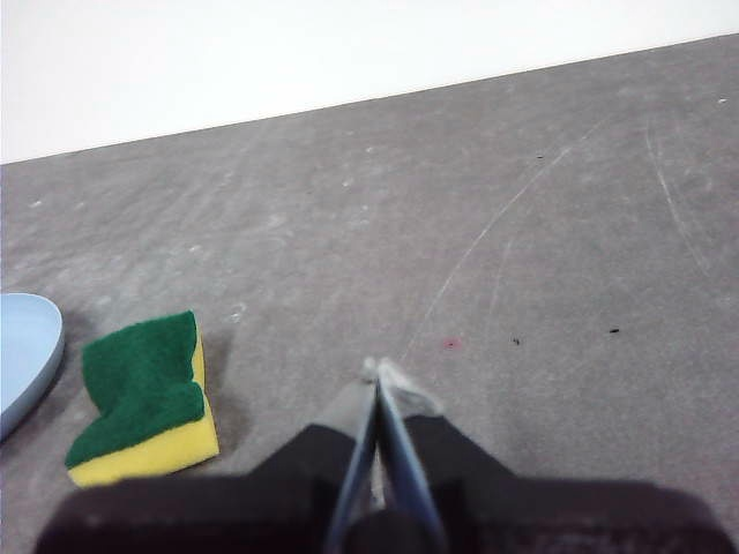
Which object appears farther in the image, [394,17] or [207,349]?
[394,17]

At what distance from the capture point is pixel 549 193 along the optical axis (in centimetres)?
43.0

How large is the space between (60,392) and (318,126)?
47.2cm

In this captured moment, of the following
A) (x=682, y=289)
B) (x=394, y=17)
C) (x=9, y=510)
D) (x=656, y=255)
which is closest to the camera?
(x=9, y=510)

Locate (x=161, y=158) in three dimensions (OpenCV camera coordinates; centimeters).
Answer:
(-29.7, -16.0, 71.5)

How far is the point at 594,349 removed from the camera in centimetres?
28.3

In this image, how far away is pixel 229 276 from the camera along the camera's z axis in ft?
1.381

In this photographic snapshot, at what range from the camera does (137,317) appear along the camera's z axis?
0.396 m

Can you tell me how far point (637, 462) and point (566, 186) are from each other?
0.264 m

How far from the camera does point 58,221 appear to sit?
592mm

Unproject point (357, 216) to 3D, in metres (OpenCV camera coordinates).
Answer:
(-0.019, -0.053, 0.465)

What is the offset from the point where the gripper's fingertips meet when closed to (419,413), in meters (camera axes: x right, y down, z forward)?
(0.007, -0.003, -0.022)

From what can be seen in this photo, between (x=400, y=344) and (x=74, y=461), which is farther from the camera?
(x=400, y=344)

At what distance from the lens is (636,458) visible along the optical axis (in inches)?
8.96

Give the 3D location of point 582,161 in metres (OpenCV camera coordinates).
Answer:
(0.182, -0.102, 0.466)

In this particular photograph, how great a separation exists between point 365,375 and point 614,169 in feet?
1.306

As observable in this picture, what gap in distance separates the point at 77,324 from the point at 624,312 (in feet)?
1.273

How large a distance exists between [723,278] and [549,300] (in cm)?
9.9

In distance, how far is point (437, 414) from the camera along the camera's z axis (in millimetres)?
99

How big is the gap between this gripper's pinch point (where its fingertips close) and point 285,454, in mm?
41

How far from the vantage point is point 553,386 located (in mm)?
269

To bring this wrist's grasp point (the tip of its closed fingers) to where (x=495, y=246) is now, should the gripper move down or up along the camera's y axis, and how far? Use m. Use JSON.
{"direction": "up", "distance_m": 0.051}

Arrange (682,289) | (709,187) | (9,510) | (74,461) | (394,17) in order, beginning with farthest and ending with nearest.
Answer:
(394,17), (709,187), (682,289), (9,510), (74,461)

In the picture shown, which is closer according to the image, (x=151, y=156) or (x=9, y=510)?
(x=9, y=510)

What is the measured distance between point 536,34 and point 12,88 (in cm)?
76.7

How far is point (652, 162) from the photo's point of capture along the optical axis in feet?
1.439

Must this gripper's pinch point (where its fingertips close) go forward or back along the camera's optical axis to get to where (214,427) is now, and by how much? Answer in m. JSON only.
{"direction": "forward", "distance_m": 0.145}
